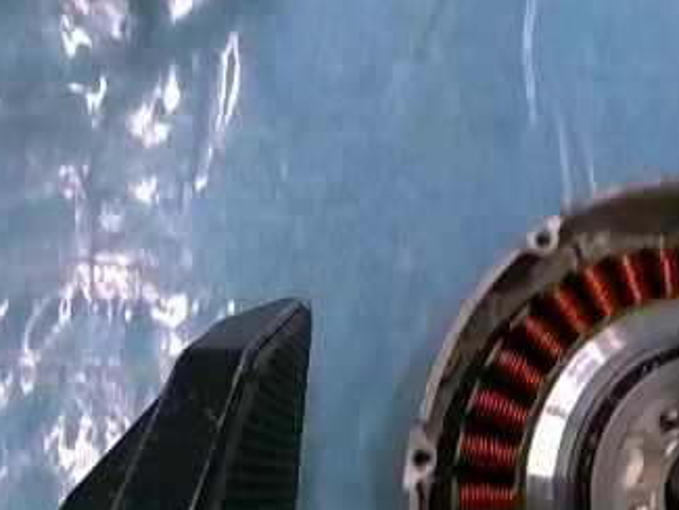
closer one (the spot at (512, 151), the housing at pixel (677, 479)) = The housing at pixel (677, 479)
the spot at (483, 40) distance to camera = 165 millimeters
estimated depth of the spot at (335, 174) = 148 millimeters
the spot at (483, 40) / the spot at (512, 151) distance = 25 millimeters
